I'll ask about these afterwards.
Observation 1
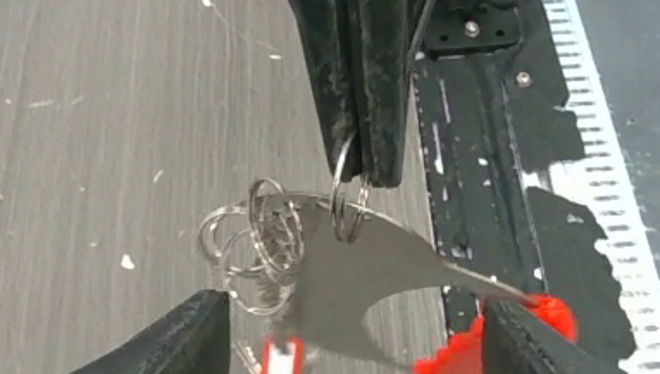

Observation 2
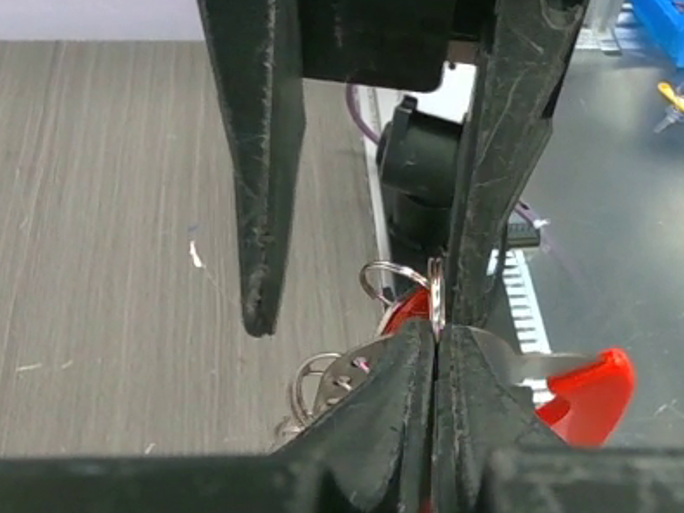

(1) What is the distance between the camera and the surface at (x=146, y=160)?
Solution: around 71.2 centimetres
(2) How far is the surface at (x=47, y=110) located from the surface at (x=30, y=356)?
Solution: around 26.9 centimetres
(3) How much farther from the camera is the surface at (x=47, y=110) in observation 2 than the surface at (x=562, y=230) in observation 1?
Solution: 29.6 centimetres
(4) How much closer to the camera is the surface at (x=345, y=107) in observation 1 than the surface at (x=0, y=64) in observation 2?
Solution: 63.9 centimetres
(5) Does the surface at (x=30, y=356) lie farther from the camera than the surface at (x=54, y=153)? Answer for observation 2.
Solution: no
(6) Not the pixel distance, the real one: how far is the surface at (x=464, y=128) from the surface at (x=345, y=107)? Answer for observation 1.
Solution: around 36.8 centimetres
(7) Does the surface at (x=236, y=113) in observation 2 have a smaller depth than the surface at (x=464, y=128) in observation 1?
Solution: yes
